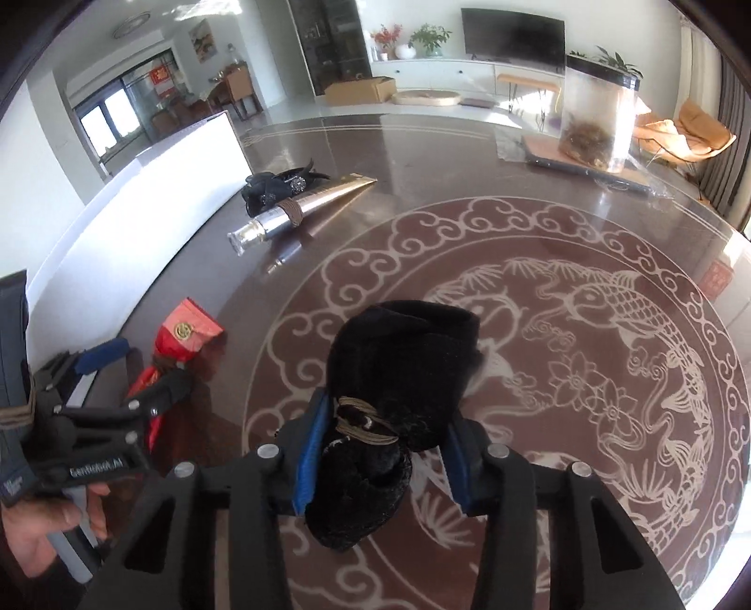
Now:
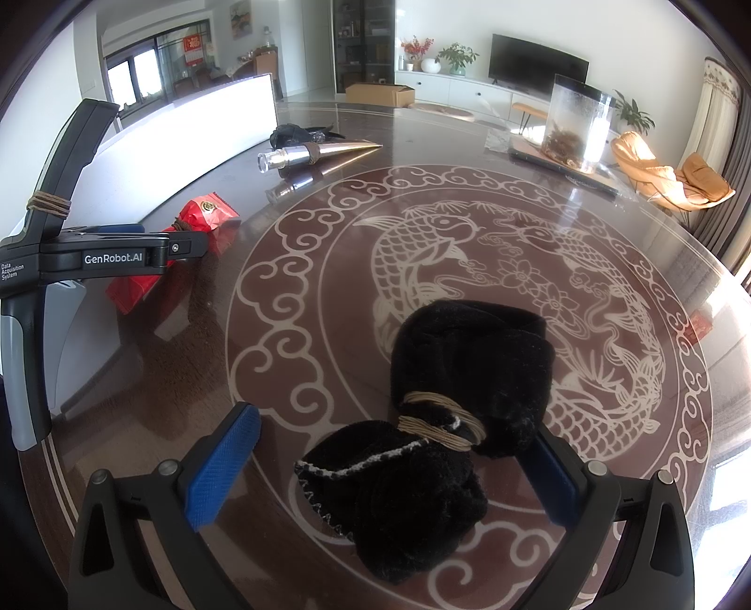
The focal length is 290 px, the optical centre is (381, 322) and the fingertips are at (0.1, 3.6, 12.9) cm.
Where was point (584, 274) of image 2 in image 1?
[641, 348]
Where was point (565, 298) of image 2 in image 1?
[623, 397]
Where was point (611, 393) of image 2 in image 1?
[658, 503]
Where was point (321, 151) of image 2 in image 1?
[303, 209]
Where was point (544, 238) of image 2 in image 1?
[596, 304]
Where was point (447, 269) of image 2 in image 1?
[491, 397]
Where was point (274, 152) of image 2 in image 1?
[246, 226]
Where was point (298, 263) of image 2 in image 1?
[306, 410]
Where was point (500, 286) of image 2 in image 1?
[553, 407]
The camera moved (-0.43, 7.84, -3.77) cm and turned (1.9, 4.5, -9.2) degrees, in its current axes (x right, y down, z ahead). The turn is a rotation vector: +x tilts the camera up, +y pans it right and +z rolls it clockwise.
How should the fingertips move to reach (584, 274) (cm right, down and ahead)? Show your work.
Same point in image 1: (641, 348)
Lens distortion: too large to triangulate
Estimated depth ≈ 17.0 cm
Right of the camera ≈ 14.7 cm
Down from the camera ≈ -3.5 cm
From the fingertips = (right, down, depth) − fingertips = (14.7, -3.5, 17.0) − (0.1, 3.6, 12.9) = (14.6, -7.1, 4.1) cm
Would the fingertips close on that exact spot? no
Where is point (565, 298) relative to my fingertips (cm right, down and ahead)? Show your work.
Same point in image 1: (623, 397)
Lens distortion: too large to triangulate
Estimated depth ≈ 15.6 cm
Right of the camera ≈ 11.6 cm
Down from the camera ≈ -1.5 cm
From the fingertips = (right, down, depth) − fingertips = (11.6, -1.5, 15.6) − (0.1, 3.6, 12.9) = (11.5, -5.1, 2.7) cm
Would the fingertips close on that exact spot? no
